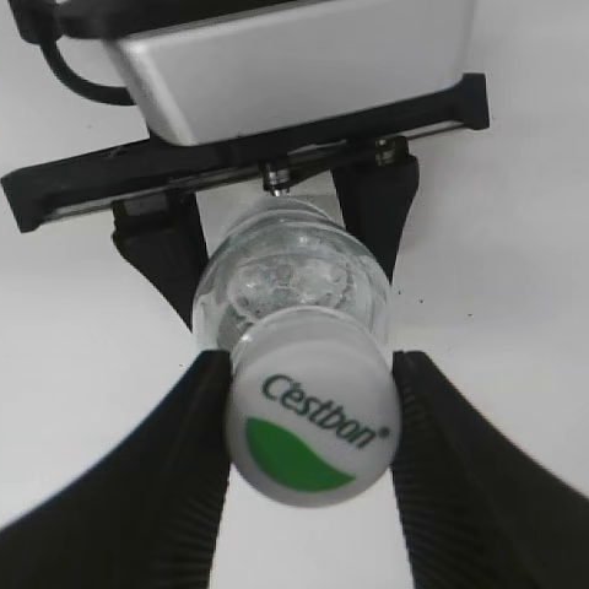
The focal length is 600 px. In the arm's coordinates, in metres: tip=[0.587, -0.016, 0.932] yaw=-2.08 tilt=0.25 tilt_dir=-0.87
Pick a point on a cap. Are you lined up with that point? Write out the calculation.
Cap: at (312, 420)
Spot straight below the gripper: (314, 398)
Offset right in the image ≈ -0.002 m
Offset up in the image ≈ 0.003 m
Image right, in the arm's axes = (cos(yaw), sin(yaw)) = (cos(-2.08), sin(-2.08)) = (-0.487, -0.873)
Image up, in the arm's axes = (-sin(yaw), cos(yaw)) = (0.873, -0.487)
Move = offset right × image right + offset up × image up = -0.002 × (-0.487, -0.873) + 0.003 × (0.873, -0.487) = (0.004, 0.000) m
Goal = tip + move = (0.587, -0.016) + (0.004, 0.000) = (0.591, -0.016) m
Length of the move = √(0.004² + 0.000²) = 0.004 m
Lined up (within 0.02 m)? 0.004 < 0.02, so yes
